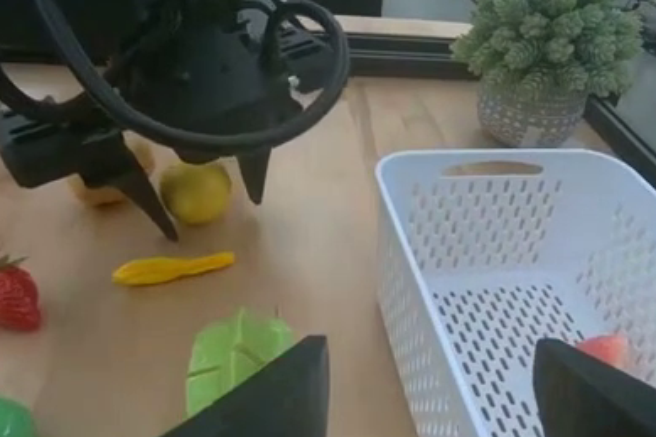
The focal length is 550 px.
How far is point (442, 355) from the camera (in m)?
0.196
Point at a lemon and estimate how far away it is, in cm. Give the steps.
Pixel: (196, 184)
Opposite edges: (196, 166), (196, 223)
Size in the image = 223 − 166 = 57 px
True size ≈ 3.7 cm
Depth = focal length × true size ÷ size in the image = 550 × 3.7 ÷ 57 = 35.7 cm
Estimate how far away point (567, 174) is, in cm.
32.1
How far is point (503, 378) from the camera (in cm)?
29.6
